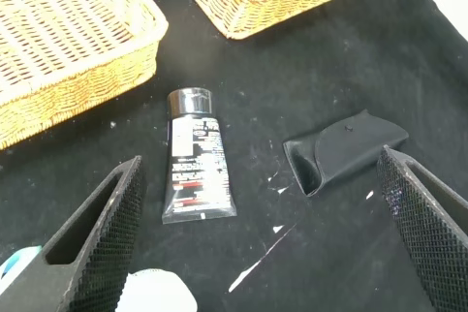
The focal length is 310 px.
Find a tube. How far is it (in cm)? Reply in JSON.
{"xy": [198, 195], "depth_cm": 30.7}
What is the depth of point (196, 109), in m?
0.302
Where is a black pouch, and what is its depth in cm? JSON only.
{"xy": [331, 153], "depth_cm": 37.5}
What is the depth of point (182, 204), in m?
0.302
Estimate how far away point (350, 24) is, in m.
0.516
